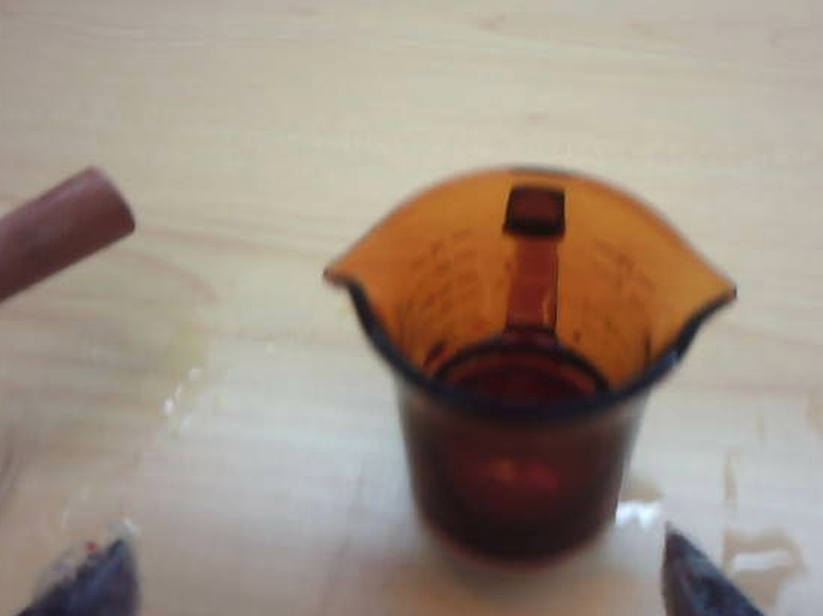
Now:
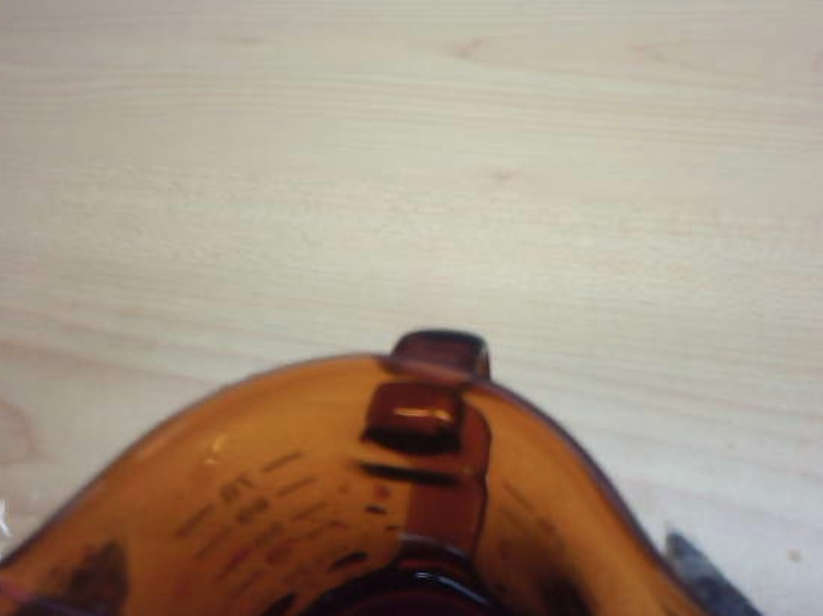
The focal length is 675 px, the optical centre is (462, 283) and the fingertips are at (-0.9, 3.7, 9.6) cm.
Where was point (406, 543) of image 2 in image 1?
[511, 318]
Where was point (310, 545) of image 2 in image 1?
[462, 305]
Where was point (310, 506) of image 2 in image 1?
[467, 274]
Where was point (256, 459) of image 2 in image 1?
[450, 228]
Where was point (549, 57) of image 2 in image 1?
[562, 30]
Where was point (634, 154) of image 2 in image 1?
[634, 103]
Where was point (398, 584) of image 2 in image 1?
[505, 350]
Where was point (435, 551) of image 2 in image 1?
[528, 326]
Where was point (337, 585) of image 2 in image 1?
[469, 342]
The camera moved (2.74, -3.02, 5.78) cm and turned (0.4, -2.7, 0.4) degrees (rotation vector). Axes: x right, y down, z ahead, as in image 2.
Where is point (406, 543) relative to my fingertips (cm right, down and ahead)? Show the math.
In image 1: (511, 318)
Lens distortion: small
Corrected for the turn = (511, 318) rotated by (-0.4, 2.7, -0.4) degrees = (543, 322)
Disparity in y = 322 - 543 = -221 px
Pixels from centre = 322 - 283 = 39 px
Depth = (focal length * move down - pixels from centre * move ahead) / disparity = (675 * (-3.02) - 39 * 5.78) / (-221) = (-2038.5 - 225.42) / (-221) = -2263.92 / (-221) = 10.2 cm
Right of the camera = (x - centre x) * depth / focal length = (406 - 462) * 10.2 / 675 = -0.8 cm
Down from the camera = (y - centre y) * depth / focal length = (543 - 283) * 10.2 / 675 = 3.9 cm
From the fingertips = (right, down, depth) - fingertips = (-0.8, 3.9, 10.2) - (-0.9, 3.7, 9.6) = (0.1, 0.2, 0.6) cm
Would closing now pinch that exact spot? yes
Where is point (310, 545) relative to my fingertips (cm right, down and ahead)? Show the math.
In image 1: (462, 305)
Lens distortion: small
Corrected for the turn = (462, 305) rotated by (-0.4, 2.7, -0.4) degrees = (494, 310)
Disparity in y = 310 - 545 = -235 px
Pixels from centre = 310 - 283 = 27 px
Depth = (focal length * move down - pixels from centre * move ahead) / disparity = (675 * (-3.02) - 27 * 5.78) / (-235) = (-2038.5 - 156.06) / (-235) = -2194.56 / (-235) = 9.3 cm
Right of the camera = (x - centre x) * depth / focal length = (310 - 462) * 9.3 / 675 = -2.1 cm
Down from the camera = (y - centre y) * depth / focal length = (545 - 283) * 9.3 / 675 = 3.6 cm
From the fingertips = (right, down, depth) - fingertips = (-2.1, 3.6, 9.3) - (-0.9, 3.7, 9.6) = (-1.2, -0.1, -0.3) cm
Would closing now pinch that exact spot? yes
